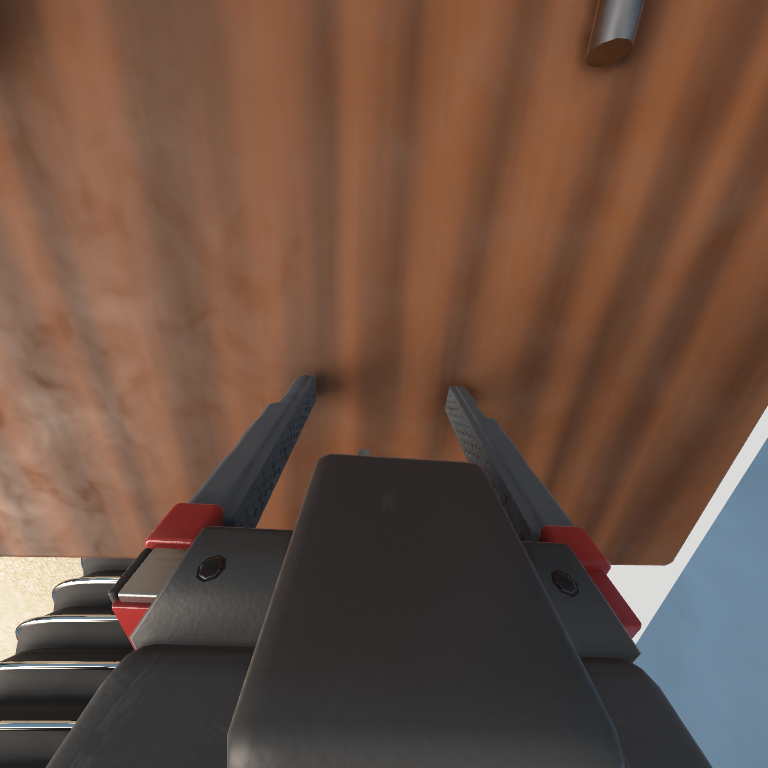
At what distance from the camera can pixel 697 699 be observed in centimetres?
133.0

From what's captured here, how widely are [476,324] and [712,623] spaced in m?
2.203

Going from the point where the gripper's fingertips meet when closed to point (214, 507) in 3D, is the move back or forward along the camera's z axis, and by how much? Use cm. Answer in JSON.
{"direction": "back", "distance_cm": 9.8}

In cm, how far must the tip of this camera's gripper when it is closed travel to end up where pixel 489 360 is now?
7.0

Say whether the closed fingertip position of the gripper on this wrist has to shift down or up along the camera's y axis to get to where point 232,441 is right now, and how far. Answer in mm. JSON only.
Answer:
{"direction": "down", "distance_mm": 34}

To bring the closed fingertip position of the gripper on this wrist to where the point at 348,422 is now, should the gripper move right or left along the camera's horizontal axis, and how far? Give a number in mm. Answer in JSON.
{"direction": "left", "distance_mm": 23}

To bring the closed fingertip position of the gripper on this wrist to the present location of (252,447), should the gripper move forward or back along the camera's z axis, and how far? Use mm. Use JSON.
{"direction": "back", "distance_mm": 71}

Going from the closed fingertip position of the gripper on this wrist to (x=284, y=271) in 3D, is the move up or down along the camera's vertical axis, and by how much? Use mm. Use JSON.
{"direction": "up", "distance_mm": 68}

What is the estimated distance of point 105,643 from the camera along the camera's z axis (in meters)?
0.468

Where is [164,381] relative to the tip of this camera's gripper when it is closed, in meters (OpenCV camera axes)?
(-0.137, -0.007, 0.003)

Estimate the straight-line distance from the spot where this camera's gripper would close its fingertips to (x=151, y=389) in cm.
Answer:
14.7

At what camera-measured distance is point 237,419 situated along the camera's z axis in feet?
0.596

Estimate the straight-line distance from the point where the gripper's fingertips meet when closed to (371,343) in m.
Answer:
0.031

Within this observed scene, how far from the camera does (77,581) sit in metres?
0.533

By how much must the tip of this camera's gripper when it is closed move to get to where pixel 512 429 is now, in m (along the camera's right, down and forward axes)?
(0.090, 0.026, 0.019)

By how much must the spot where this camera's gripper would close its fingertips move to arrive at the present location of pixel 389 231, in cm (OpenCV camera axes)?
(0.4, -8.6, -2.6)

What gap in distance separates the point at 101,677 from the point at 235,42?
77.6 centimetres

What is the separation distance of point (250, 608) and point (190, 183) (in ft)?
0.586

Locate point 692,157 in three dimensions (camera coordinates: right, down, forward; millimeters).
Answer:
(152, -111, 133)

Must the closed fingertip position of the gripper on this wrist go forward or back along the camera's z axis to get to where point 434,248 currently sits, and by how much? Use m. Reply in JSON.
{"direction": "back", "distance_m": 0.022}
